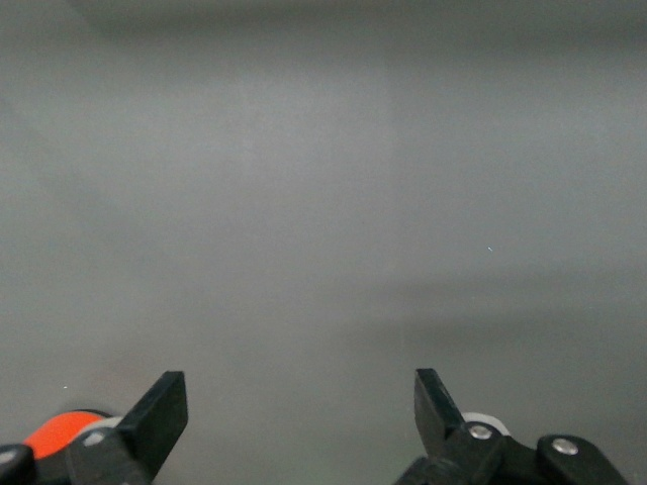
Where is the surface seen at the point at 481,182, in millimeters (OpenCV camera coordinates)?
(225, -94, 567)

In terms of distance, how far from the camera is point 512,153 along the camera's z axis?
0.56 metres

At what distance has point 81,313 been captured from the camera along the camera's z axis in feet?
2.09

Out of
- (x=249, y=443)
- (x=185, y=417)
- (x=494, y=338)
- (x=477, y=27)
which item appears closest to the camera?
(x=185, y=417)

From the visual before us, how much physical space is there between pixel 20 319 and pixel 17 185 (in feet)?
0.73

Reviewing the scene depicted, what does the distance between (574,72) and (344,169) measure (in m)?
0.34

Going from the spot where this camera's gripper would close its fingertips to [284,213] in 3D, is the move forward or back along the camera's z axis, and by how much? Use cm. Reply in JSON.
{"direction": "forward", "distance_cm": 42.7}

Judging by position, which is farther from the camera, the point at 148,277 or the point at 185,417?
the point at 148,277

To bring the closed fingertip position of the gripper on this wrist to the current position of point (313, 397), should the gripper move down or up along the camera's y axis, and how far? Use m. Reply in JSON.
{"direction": "down", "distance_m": 0.182}

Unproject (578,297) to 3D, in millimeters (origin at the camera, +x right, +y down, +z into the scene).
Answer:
(378, 76, 582)

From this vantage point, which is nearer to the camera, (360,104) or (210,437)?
(360,104)

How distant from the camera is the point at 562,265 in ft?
1.89

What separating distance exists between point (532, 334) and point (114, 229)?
2.189 feet

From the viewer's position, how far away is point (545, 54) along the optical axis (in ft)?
1.76

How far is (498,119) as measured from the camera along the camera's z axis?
1.814 feet

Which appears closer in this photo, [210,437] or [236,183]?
[236,183]

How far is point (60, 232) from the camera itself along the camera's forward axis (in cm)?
61.8

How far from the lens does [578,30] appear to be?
0.53 metres

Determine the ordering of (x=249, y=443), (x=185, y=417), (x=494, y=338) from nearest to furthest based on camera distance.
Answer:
(x=185, y=417), (x=494, y=338), (x=249, y=443)

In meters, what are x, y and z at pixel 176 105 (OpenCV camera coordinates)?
(-0.223, -0.210, 0.578)

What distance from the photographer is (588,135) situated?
21.58 inches

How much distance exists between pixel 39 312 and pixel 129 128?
341 millimetres

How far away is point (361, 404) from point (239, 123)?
1.563 ft

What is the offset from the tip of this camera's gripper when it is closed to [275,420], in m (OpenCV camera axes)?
(-0.074, 0.225, 0.479)

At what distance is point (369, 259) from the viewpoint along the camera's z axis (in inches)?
23.36

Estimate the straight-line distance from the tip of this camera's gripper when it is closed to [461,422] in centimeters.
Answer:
7.0

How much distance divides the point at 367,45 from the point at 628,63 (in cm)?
35.6
